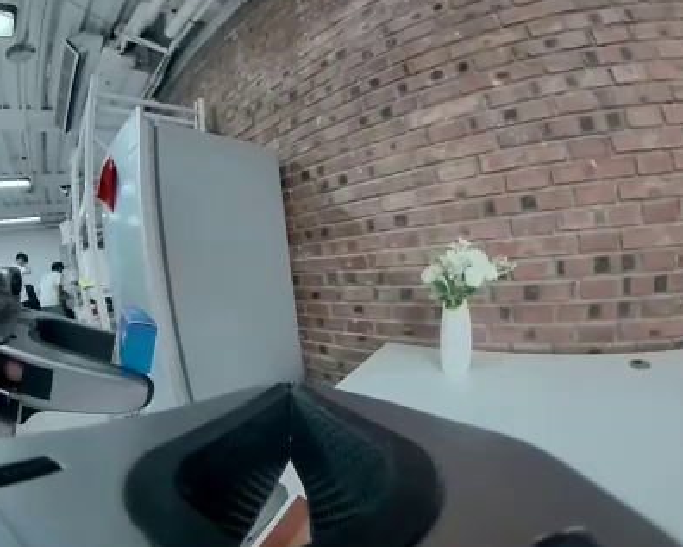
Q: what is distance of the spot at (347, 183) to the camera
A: around 34.5 inches
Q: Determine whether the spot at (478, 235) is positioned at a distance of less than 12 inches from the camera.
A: no
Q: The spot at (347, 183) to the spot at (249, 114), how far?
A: around 26.3 inches
